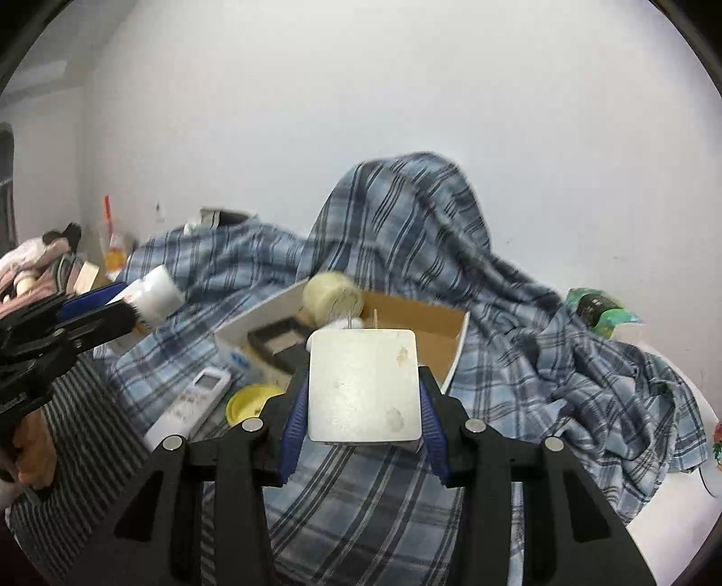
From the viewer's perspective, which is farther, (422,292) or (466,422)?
(422,292)

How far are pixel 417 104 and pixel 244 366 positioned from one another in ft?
1.665

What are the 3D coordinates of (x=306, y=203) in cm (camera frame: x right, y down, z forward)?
(-11.9, -22.0, 58.8)

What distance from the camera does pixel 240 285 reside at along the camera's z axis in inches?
17.04

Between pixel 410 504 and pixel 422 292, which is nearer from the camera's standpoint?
pixel 410 504

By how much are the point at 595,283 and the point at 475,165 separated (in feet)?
1.098

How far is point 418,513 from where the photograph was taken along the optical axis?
144 millimetres

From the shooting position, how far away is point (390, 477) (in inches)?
6.85

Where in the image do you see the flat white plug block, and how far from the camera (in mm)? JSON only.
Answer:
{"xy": [363, 386], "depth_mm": 105}

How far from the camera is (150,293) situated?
12.2 centimetres

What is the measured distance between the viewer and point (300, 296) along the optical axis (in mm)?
404

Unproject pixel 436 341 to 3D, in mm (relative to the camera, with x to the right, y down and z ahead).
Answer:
(95, 51, 332)

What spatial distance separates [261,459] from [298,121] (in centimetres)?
63.4

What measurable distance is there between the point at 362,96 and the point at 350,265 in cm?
35.2

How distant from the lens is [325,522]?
139 mm

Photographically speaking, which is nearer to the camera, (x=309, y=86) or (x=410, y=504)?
(x=410, y=504)

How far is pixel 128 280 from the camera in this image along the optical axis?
367mm

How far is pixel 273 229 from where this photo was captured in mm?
510
